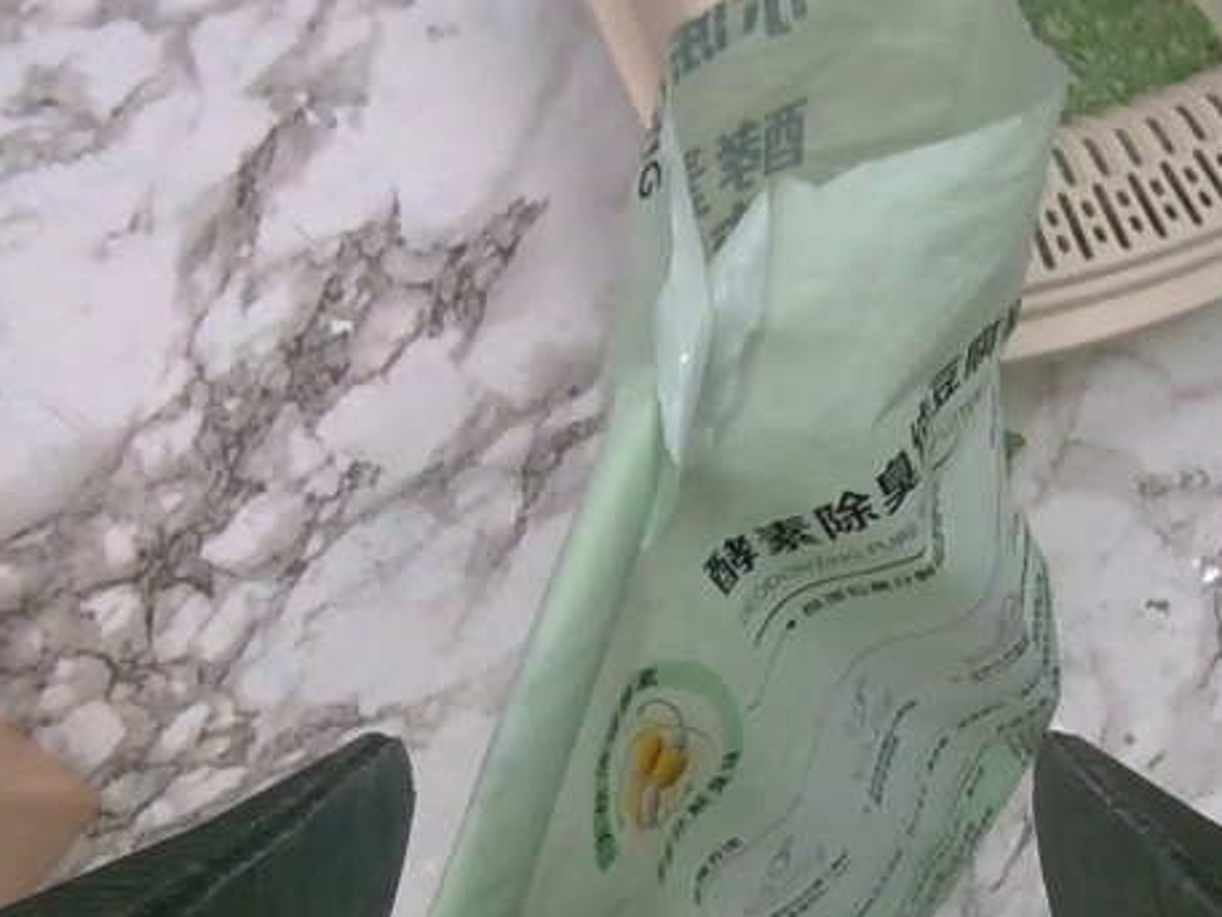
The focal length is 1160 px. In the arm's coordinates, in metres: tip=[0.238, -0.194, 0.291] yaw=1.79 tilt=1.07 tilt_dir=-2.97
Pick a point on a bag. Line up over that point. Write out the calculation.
Bag: pixel (776, 720)
Spot straight below the gripper: (697, 792)
Error right in the picture ≈ 0.018 m
Error up in the picture ≈ 0.016 m
Picture right, in the arm's axes = (cos(yaw), sin(yaw)) = (cos(1.79), sin(1.79)) = (-0.217, 0.976)
Picture up, in the arm's axes = (-sin(yaw), cos(yaw)) = (-0.976, -0.217)
Move = error right * picture right + error up * picture up = 0.018 * (-0.217, 0.976) + 0.016 * (-0.976, -0.217) = (-0.020, 0.014) m
New position = tip + move = (0.238, -0.194) + (-0.020, 0.014) = (0.218, -0.180) m
Distance to move = sqrt((-0.020)^2 + 0.014^2) = 0.024 m
Lined up already (within 0.02 m)? 0.024 >= 0.02, so no
